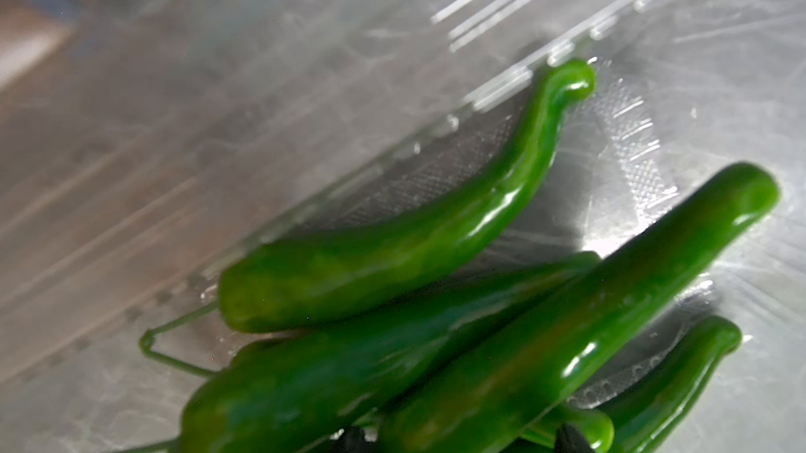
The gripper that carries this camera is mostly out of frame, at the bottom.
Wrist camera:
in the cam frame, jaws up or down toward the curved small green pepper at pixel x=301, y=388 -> up
